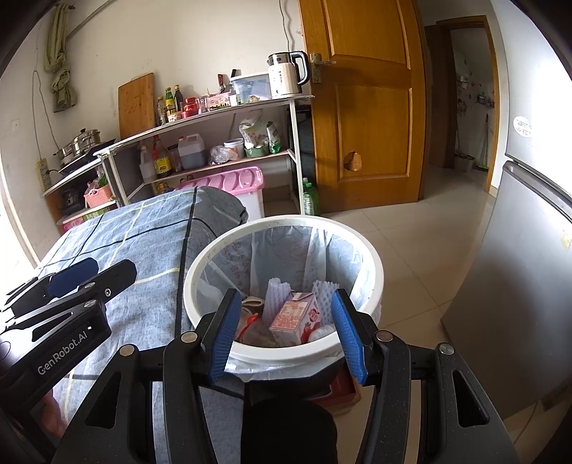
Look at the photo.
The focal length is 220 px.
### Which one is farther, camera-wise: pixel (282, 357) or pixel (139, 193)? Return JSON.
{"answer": "pixel (139, 193)"}

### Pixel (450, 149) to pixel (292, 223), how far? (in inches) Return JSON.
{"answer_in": 111.1}

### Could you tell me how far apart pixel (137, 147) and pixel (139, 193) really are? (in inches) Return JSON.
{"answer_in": 13.5}

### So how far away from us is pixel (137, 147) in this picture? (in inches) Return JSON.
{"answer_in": 46.0}

